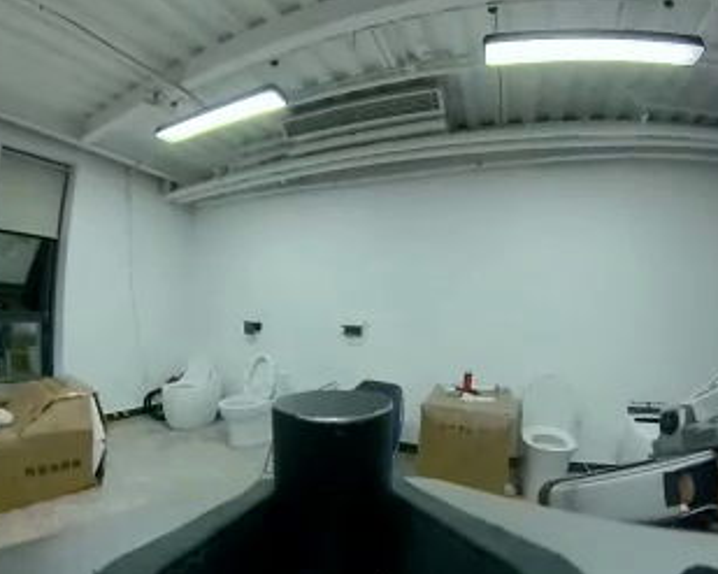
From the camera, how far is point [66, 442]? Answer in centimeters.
148.6

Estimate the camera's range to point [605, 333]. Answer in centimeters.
245.0

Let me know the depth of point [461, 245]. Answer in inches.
114.5

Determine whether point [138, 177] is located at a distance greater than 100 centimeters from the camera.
yes

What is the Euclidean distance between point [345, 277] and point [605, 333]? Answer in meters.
2.229

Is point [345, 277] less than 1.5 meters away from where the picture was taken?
no

